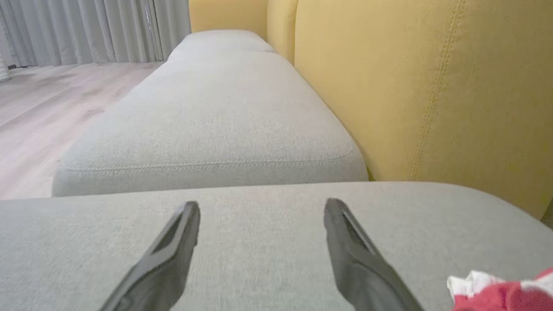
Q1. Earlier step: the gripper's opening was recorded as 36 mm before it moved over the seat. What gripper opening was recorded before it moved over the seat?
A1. The recorded gripper opening was 36 mm.

Q2. Please give distance of point <21, 49> from the spot @ <453, 58>. In inches, please. Answer in JSON.
A2. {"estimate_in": 163.7}

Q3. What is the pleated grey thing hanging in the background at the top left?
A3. A curtain

Q4. Is distance camera to point <21, 49> smaller than 300 inches? Answer in JSON.
A4. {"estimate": true}

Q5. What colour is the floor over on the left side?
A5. Pale pinkish beige

Q6. Say the depth of the spot @ <453, 58>. In inches, please. Answer in JSON.
A6. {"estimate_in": 17.4}

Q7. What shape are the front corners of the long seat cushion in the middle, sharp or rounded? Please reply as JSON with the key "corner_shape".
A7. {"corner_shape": "rounded"}

